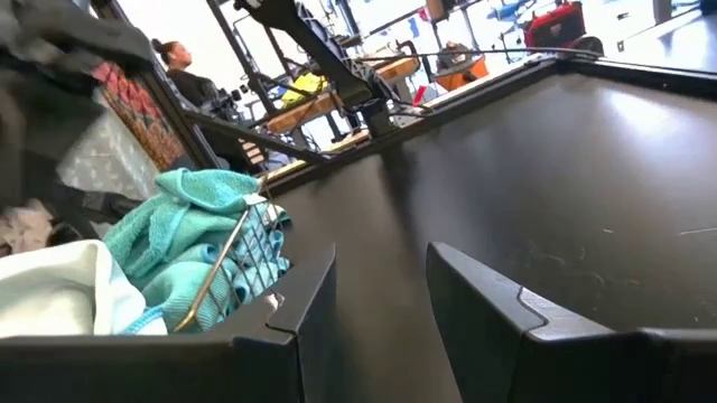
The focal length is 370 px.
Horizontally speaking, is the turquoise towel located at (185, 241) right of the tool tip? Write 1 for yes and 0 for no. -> 0
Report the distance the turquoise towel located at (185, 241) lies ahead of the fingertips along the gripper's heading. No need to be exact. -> 0.18 metres
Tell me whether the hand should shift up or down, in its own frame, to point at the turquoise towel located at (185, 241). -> down
